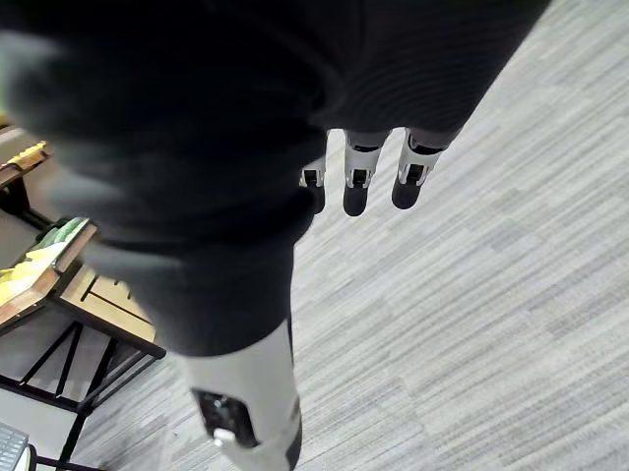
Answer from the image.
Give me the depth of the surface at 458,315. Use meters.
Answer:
~0.623 meters
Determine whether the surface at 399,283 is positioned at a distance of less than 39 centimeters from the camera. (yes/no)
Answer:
No
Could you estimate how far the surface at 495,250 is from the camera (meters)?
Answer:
~0.661 meters
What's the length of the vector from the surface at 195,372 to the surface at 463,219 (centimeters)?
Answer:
~79.6 centimeters
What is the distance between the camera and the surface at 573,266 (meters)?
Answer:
~0.551 meters
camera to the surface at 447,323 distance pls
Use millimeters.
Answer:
~625 millimeters
